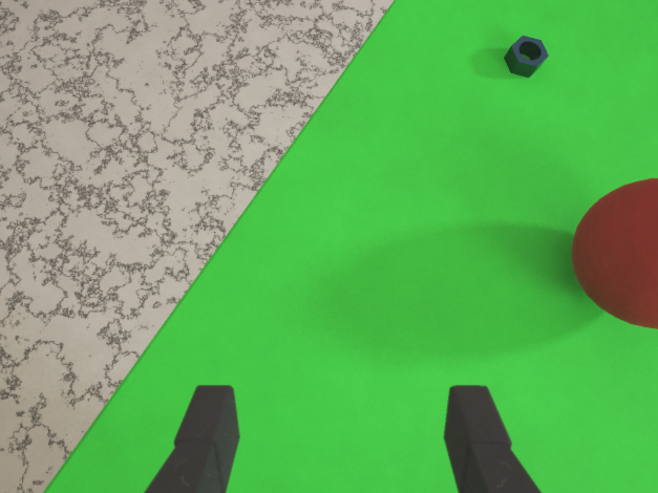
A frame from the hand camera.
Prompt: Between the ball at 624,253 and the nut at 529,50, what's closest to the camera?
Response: ball

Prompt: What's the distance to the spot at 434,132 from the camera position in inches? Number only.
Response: 9.8

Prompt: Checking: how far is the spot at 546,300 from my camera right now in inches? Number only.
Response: 8.9

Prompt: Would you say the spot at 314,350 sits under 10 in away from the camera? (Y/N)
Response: Y

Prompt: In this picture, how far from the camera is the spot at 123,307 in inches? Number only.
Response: 41.6

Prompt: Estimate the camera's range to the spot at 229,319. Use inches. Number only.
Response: 8.4

